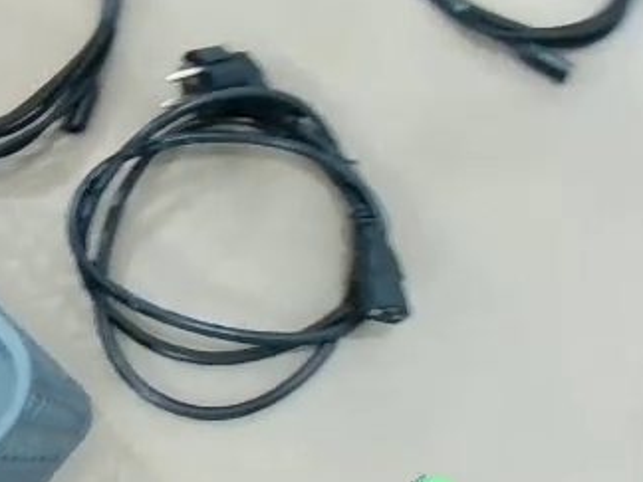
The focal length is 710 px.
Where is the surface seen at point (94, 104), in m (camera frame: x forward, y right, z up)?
(0.381, -0.125, 0.079)

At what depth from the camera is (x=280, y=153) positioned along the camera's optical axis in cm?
38.0

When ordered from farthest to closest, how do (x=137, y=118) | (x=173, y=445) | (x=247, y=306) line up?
(x=137, y=118) > (x=247, y=306) > (x=173, y=445)

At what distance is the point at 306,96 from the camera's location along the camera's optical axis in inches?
15.42

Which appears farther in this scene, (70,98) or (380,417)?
(70,98)

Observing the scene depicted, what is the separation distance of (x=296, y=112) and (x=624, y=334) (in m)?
0.210

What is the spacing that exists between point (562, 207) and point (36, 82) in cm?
30.5

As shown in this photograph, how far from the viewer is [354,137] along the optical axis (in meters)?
0.386

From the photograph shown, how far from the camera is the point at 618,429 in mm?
348

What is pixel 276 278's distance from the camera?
36.0cm

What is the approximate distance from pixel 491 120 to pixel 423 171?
0.053m

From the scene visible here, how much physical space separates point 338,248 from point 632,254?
166mm

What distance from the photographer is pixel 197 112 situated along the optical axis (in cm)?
37.2

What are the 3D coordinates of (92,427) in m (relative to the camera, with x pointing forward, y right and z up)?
(0.331, -0.112, -0.091)

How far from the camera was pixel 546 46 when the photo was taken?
40.6 cm

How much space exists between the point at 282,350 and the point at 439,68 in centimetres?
18.5

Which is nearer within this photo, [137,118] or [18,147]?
[18,147]

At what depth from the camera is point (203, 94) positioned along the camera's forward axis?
35.9 centimetres

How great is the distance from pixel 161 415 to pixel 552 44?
30.5cm

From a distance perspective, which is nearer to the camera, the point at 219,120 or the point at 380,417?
the point at 380,417

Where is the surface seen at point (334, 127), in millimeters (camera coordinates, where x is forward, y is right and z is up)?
(387, 8, 62)

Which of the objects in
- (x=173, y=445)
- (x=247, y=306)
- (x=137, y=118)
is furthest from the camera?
(x=137, y=118)

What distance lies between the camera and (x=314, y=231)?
0.368 meters
